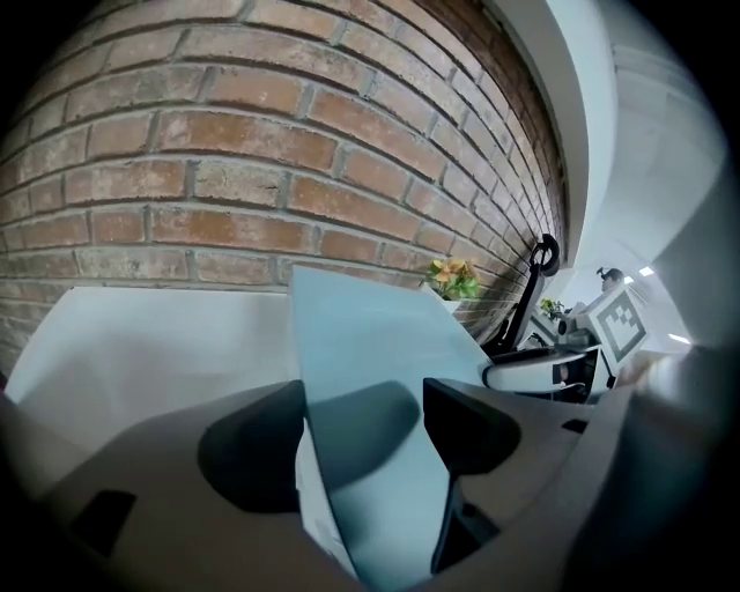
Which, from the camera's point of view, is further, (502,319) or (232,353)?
(502,319)

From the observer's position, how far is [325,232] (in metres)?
0.253

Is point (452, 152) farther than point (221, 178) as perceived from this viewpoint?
Yes

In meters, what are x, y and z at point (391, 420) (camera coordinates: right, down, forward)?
(0.014, 0.066, 0.081)

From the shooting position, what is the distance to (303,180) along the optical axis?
0.195 meters

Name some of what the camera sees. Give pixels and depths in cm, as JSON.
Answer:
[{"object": "plant", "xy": [452, 278], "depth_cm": 30.6}, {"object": "folder", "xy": [371, 346], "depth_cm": 10.8}]

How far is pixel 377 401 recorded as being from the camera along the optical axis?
8.6 cm

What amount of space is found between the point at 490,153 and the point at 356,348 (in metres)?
0.468

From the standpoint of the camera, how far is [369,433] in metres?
0.073

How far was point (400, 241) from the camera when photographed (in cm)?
31.9

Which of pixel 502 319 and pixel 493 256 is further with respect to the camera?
pixel 502 319

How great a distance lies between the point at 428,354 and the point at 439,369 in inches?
0.55

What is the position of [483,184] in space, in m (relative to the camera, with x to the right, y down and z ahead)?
(0.269, -0.254, 0.309)

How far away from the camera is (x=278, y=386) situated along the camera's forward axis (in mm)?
72

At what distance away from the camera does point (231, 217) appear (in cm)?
18.2

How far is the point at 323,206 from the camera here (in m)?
0.227

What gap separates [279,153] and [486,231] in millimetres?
505

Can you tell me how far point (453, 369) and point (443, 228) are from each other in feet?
1.036
